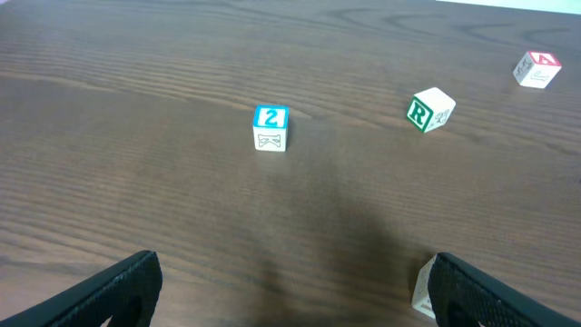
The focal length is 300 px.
Q1. Would rotating the camera to the left push the block at pixel (537,68) further from the centre of view?
A1. Yes.

Q2. Sweeping your eyes across this photo in one direction, from which side, left or right, should you start so that the cube at pixel (270,114) is seen before the block at pixel (537,68)?
A2. Left.

